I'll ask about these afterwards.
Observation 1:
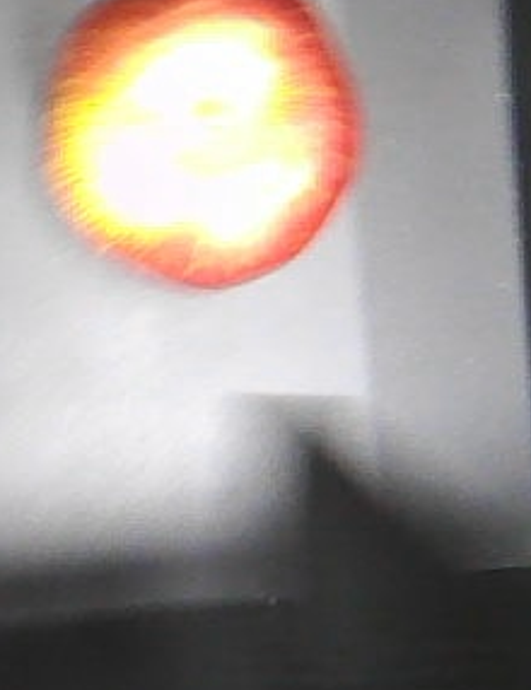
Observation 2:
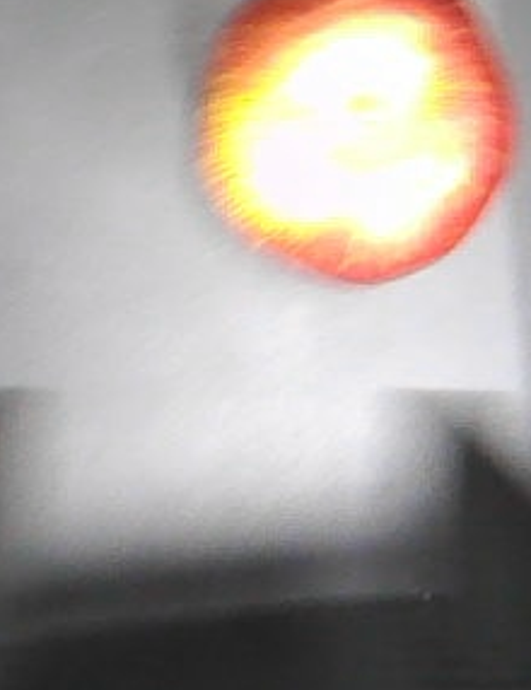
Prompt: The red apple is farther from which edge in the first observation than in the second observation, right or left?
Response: right

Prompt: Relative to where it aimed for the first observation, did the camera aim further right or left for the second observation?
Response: left

